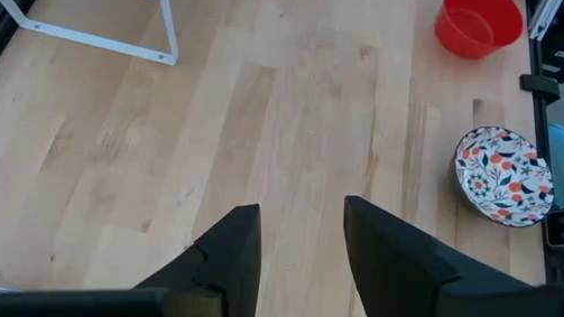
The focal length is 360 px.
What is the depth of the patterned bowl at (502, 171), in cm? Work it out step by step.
Physical size ≈ 9.9 cm
Edge pixels: (474, 206), (534, 146)
Size in the image = √((534 − 474)² + (206 − 146)²) = 85 px
Depth = focal length × physical size ÷ size in the image = 360 × 9.9 ÷ 85 = 41.9 cm
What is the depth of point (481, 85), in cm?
52.4
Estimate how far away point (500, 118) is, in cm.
50.6
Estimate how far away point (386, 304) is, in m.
0.077
